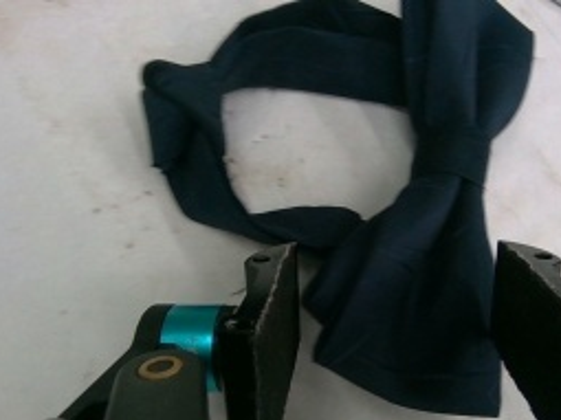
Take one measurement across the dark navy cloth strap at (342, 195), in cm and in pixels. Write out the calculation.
Physical size ≈ 7.6 cm
Edge pixels: (167, 179), (482, 208)
Size in the image = √((482 − 167)² + (208 − 179)²) = 316 px
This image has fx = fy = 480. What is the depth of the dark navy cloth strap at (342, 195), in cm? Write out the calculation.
Depth = focal length × physical size ÷ size in the image = 480 × 7.6 ÷ 316 = 11.5 cm
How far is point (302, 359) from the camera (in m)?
0.12
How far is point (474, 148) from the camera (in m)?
0.12
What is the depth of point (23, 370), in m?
0.10
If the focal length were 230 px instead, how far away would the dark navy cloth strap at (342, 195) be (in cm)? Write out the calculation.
Depth = focal length × physical size ÷ size in the image = 230 × 7.6 ÷ 316 = 5.5 cm
